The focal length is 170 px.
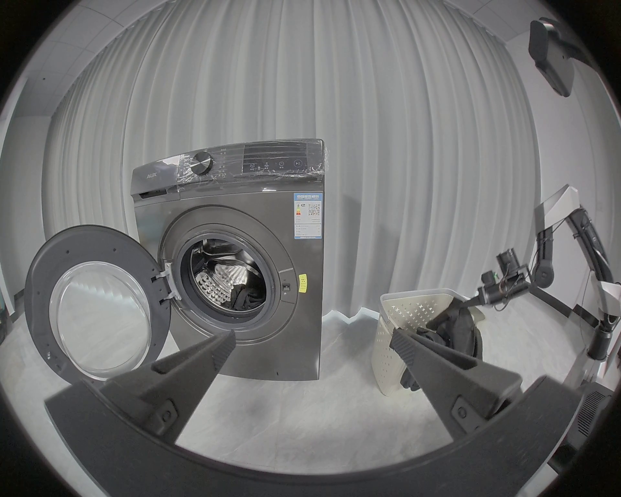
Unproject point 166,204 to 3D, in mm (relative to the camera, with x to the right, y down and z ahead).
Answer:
(-406, -121, 374)

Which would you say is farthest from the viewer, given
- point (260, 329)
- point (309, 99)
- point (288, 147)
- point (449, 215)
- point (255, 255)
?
point (449, 215)

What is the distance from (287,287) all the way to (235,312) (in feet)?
0.870

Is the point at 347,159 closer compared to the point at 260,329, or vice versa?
the point at 260,329

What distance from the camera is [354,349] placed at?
76.2 centimetres

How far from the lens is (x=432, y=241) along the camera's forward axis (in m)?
0.852

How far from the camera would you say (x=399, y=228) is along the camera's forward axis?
82.6 cm

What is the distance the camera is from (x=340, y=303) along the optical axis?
1.018 m

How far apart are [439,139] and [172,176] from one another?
3.942 ft

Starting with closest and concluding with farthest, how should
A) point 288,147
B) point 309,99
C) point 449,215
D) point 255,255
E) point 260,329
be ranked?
point 288,147 → point 255,255 → point 260,329 → point 309,99 → point 449,215

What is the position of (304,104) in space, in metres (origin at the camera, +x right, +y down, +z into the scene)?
(-0.030, -0.737, 0.703)

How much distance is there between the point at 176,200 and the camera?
1.222 ft

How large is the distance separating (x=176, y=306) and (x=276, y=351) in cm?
38.8

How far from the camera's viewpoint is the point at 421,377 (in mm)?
62

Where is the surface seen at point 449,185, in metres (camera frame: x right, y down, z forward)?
(0.806, -0.361, 0.766)

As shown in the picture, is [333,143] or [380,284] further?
[380,284]

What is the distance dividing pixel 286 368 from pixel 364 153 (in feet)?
3.220

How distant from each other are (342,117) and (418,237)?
770mm

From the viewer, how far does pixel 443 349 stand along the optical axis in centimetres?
6.0

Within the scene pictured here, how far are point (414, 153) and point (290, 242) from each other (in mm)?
841

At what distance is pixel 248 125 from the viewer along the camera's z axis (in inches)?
28.90

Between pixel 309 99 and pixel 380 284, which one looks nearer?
pixel 309 99

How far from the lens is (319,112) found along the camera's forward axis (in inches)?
25.75
